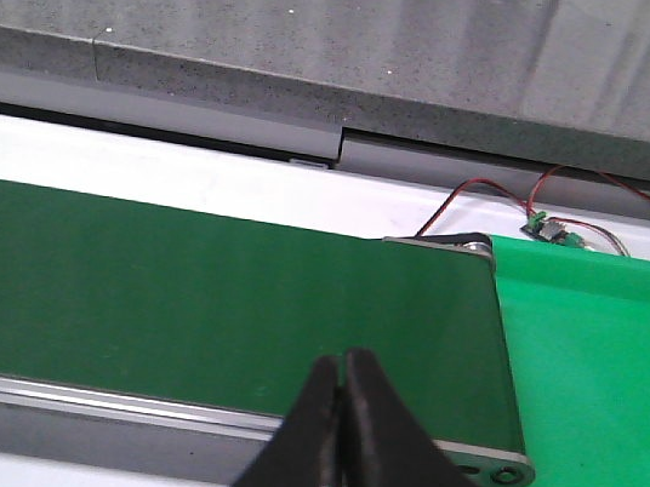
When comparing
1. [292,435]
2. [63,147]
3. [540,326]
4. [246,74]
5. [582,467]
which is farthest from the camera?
[63,147]

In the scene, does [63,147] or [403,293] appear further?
[63,147]

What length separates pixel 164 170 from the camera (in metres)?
0.550

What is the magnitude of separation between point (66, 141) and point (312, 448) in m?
0.555

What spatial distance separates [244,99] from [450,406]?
0.341 metres

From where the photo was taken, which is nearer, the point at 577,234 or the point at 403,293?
the point at 403,293

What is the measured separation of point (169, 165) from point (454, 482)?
20.57 inches

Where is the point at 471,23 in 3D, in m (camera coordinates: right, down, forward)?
(0.172, -0.259, 0.701)

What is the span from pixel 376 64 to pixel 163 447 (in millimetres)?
395

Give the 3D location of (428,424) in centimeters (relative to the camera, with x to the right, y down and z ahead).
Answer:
(5.2, 9.1, 30.2)

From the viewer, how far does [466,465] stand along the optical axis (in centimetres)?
29.6

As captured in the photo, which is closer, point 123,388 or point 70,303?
point 123,388

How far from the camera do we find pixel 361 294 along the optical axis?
1.204ft

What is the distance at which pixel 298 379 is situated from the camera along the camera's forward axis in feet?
1.030

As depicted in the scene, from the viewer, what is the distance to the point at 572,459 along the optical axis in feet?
1.215

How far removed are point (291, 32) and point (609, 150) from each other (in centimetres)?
32.3

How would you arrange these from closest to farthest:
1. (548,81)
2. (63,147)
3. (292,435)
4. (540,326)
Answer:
(292,435) < (540,326) < (63,147) < (548,81)

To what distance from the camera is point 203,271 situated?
0.365m

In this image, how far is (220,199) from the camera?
20.85 inches

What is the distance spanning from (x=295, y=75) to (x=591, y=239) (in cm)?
30.7

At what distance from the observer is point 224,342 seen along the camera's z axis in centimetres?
32.6

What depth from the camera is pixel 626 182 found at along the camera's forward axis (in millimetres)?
568

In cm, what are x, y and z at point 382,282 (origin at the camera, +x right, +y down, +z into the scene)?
(3.7, 2.5, 37.7)
